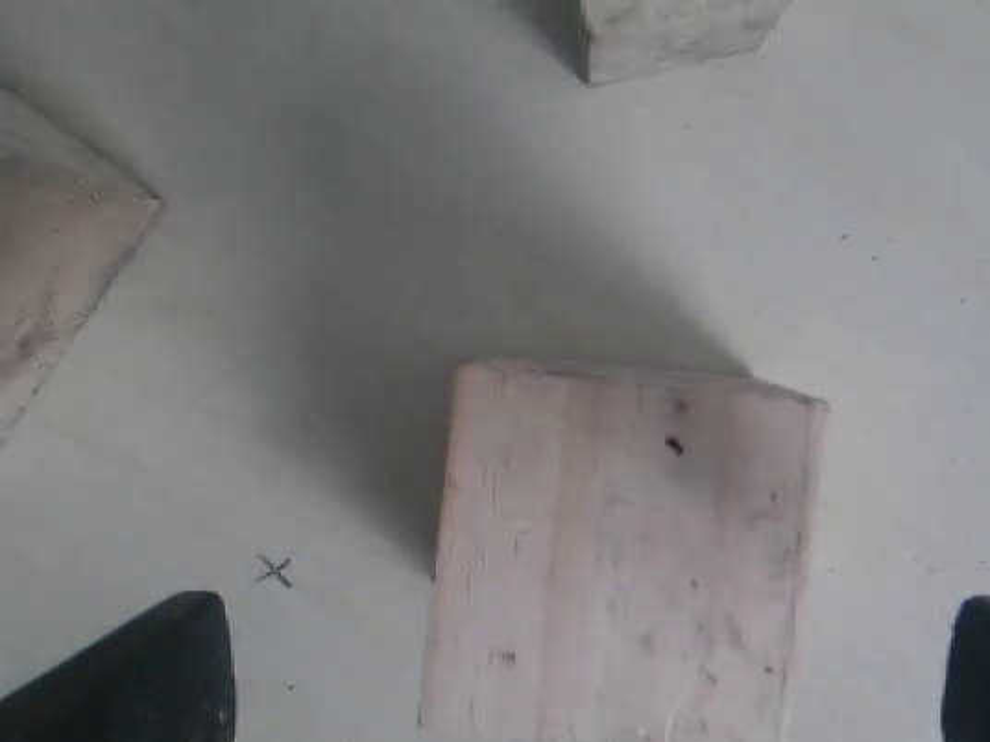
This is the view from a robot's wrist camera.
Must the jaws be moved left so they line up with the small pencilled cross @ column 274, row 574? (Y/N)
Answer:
Y
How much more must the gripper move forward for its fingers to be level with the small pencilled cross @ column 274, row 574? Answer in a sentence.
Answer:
The along-axis distance from the fingertips to the small pencilled cross @ column 274, row 574 works out to 8.6 cm.
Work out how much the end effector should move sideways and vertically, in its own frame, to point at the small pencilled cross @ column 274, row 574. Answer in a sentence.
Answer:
To center the small pencilled cross @ column 274, row 574 on the tool axis, the gripper moves 7.2 cm to the left and 3.9 cm down.
